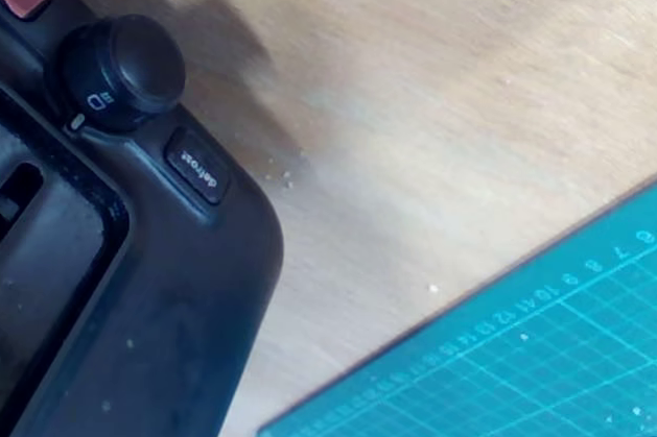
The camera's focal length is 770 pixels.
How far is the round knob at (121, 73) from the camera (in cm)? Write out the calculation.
Real size: about 4.0 cm
Opposite edges: (65, 88), (182, 58)
Apparent size = sqrt((182 - 65)^2 + (88 - 58)^2) = 121 px
Depth = focal length * real size / apparent size = 770 * 4.0 / 121 = 25.5 cm
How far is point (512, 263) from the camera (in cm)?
37.0
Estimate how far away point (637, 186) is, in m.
0.322
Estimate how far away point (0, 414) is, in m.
0.206
